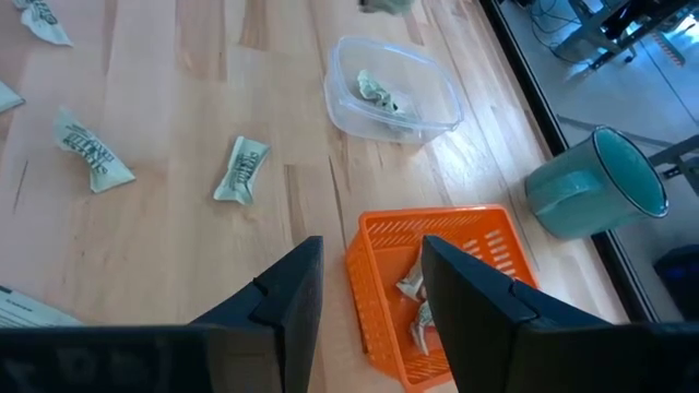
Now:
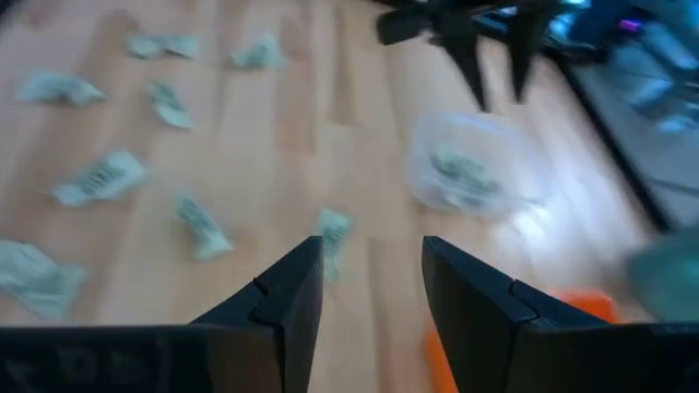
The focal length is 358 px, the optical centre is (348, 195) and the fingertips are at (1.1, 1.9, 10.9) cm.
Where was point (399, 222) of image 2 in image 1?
[317, 148]
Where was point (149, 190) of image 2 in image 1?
[24, 117]
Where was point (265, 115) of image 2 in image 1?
[166, 36]
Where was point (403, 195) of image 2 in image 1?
[321, 122]
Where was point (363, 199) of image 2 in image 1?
[279, 126]
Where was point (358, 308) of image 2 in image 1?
[276, 231]
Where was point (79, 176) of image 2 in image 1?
out of view
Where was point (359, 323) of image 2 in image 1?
[279, 246]
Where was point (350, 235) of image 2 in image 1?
[266, 162]
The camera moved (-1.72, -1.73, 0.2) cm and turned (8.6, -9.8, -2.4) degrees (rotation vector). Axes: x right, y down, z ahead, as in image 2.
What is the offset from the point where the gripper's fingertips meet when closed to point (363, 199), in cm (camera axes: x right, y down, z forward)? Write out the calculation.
Match in image 1: (279, 126)
Lens distortion: small
With the camera's turn undone = (279, 126) rotated by (-8.6, 9.8, 2.4) degrees = (344, 180)
Shift in x = 344 − 363 = -19 px
Pixels from centre = 344 − 348 = -4 px
Depth = (focal length × move right − pixels from centre × move ahead) ÷ shift = (358 × (-1.72) − (-4) × 0.2) ÷ (-19) = (-615.76 − (-0.8)) ÷ (-19) = -614.96 ÷ (-19) = 32.4 cm
Right of the camera = (x − centre x) × depth ÷ focal length = (363 − 348) × 32.4 ÷ 358 = 1.4 cm
Down from the camera = (y − centre y) × depth ÷ focal length = (199 − 195) × 32.4 ÷ 358 = 0.4 cm
From the fingertips = (right, down, depth) − fingertips = (1.4, 0.4, 32.4) − (1.1, 1.9, 10.9) = (0.3, -1.5, 21.5) cm
Would closing now pinch that exact spot? no
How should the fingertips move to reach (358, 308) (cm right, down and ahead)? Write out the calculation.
Match in image 1: (276, 231)
Lens distortion: small
With the camera's turn undone = (276, 231) rotated by (-8.6, 9.8, 2.4) degrees = (335, 284)
Shift in y = 284 − 308 = -24 px
Pixels from centre = 284 − 195 = 89 px
Depth = (focal length × move down − pixels from centre × move ahead) ÷ shift = (358 × (-1.73) − 89 × 0.2) ÷ (-24) = (-619.34 − 17.8) ÷ (-24) = -637.14 ÷ (-24) = 26.5 cm
Right of the camera = (x − centre x) × depth ÷ focal length = (358 − 348) × 26.5 ÷ 358 = 0.7 cm
Down from the camera = (y − centre y) × depth ÷ focal length = (308 − 195) × 26.5 ÷ 358 = 8.4 cm
From the fingertips = (right, down, depth) − fingertips = (0.7, 8.4, 26.5) − (1.1, 1.9, 10.9) = (-0.4, 6.5, 15.6) cm
Would closing now pinch that exact spot? no
